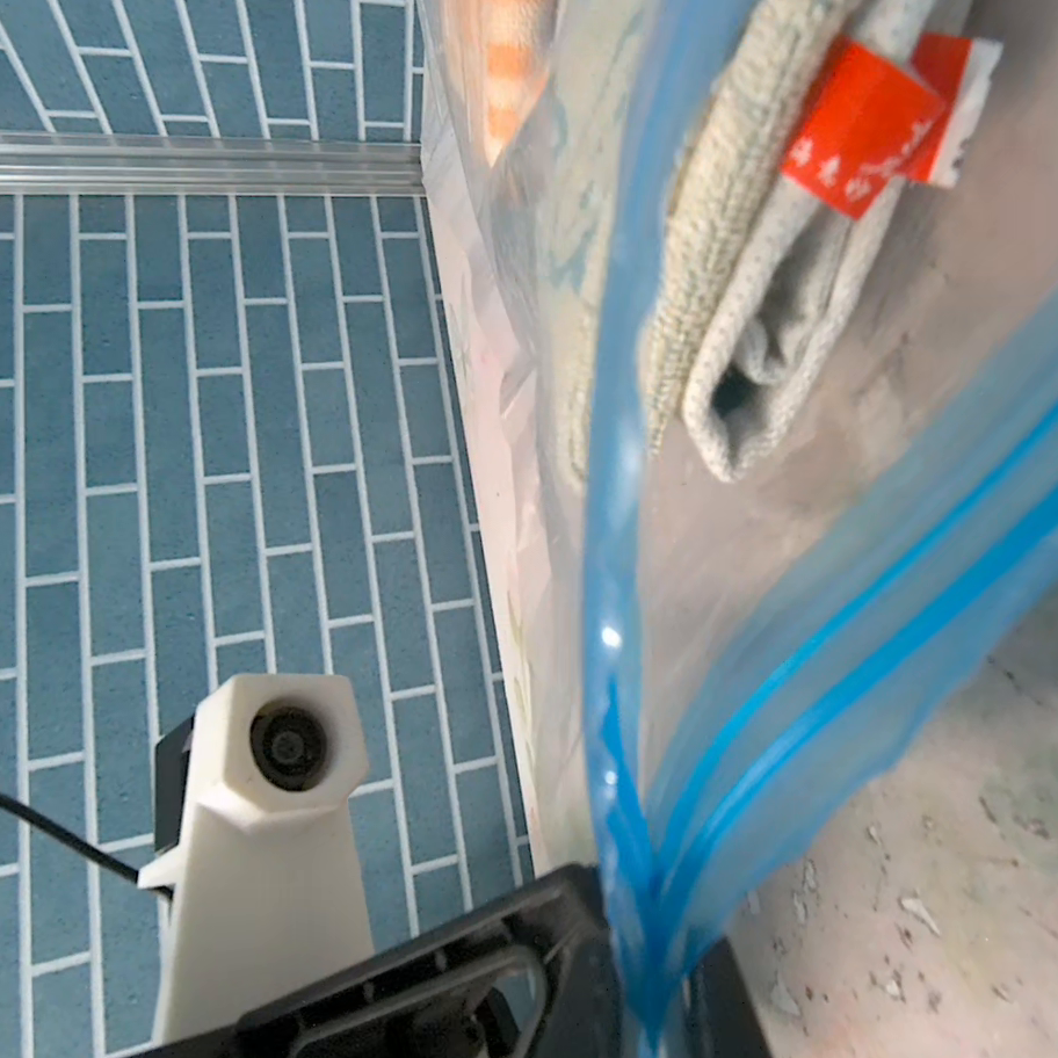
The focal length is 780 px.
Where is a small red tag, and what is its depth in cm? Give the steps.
Location: (870, 120)
Edge pixels: (811, 102), (910, 164)
Size in the image = sqrt((910 - 811)**2 + (164 - 102)**2) = 117 px
True size ~ 1.4 cm
Depth = focal length * true size / size in the image = 780 * 1.4 / 117 = 9.3 cm
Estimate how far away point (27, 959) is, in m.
0.514
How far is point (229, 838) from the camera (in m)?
0.168
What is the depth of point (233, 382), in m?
0.665
